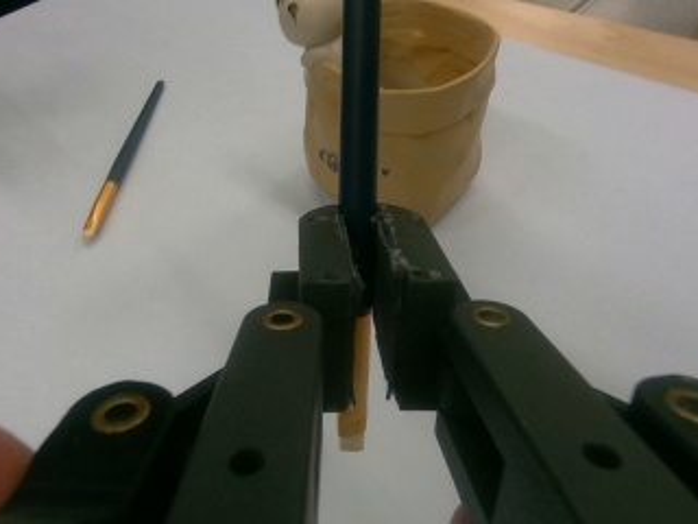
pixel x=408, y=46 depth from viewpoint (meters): 0.22
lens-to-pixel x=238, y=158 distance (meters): 0.27
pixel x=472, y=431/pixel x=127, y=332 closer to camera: pixel x=472, y=431
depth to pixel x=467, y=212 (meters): 0.24
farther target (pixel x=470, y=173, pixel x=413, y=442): pixel x=470, y=173
